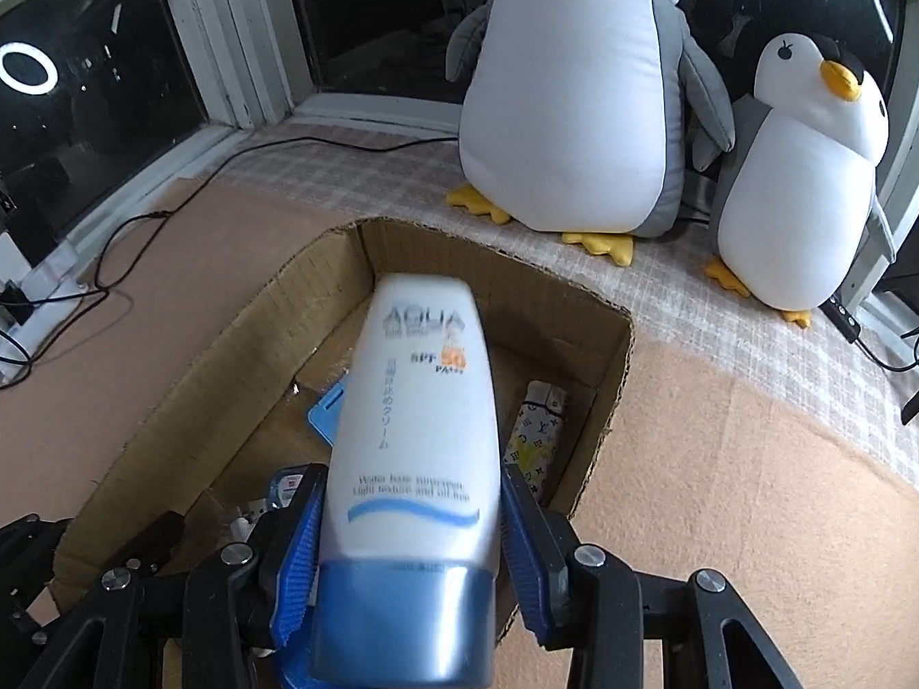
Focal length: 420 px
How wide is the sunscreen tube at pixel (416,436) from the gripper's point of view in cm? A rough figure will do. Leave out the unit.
4
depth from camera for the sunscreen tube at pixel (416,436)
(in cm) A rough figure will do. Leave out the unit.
11
